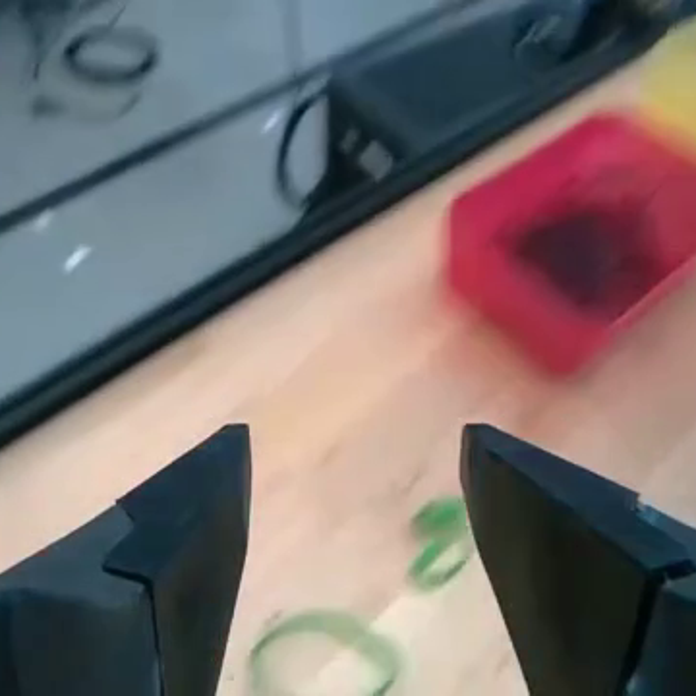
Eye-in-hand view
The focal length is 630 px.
To be in line with the red basket seen at x=586, y=229, the fingertips should slide 20.5 cm to the right.
Along where the gripper points, the separation between its tips and the red basket seen at x=586, y=229 is 38.0 cm.
